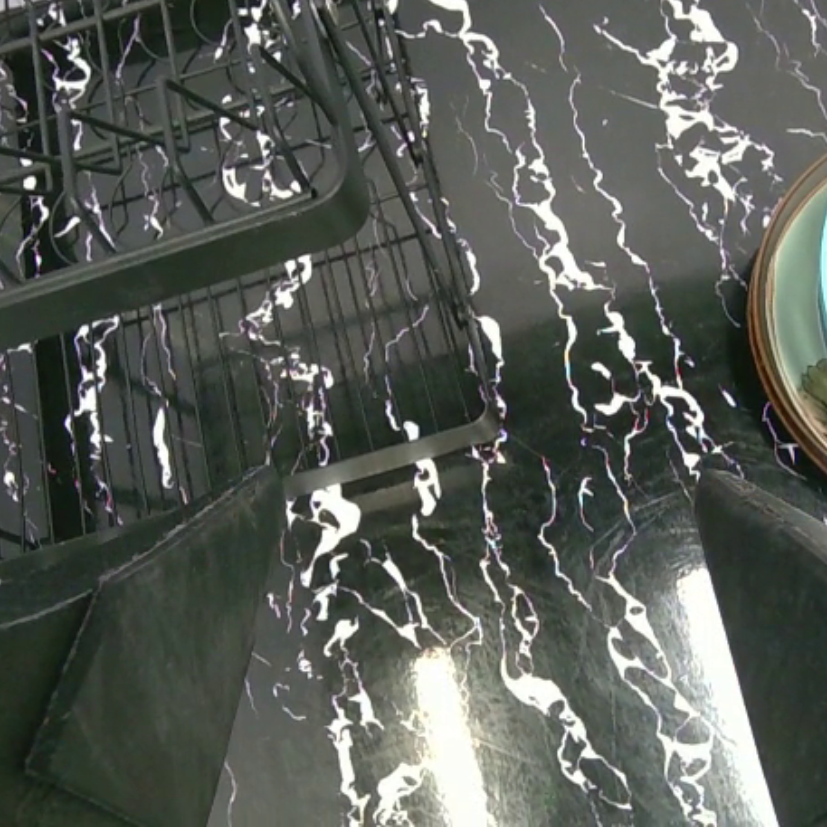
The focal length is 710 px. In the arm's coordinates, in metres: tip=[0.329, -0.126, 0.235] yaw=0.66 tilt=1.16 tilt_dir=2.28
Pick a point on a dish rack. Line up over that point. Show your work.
Dish rack: pixel (205, 143)
Spot straight below the gripper: (538, 560)
Gap right in the picture ~ -0.216 m
Gap up in the picture ~ 0.260 m
Picture right, in the arm's axes = (cos(yaw), sin(yaw)) = (cos(0.66), sin(0.66)) = (0.790, 0.613)
Picture up, in the arm's axes = (-sin(yaw), cos(yaw)) = (-0.613, 0.790)
Move = gap right * picture right + gap up * picture up = -0.216 * (0.790, 0.613) + 0.260 * (-0.613, 0.790) = (-0.330, 0.073) m
New position = tip + move = (0.329, -0.126) + (-0.330, 0.073) = (-0.001, -0.053) m
Length of the move = sqrt((-0.330)**2 + 0.073**2) = 0.338 m
Already lined up (within 0.02 m)? 0.338 >= 0.02, so no
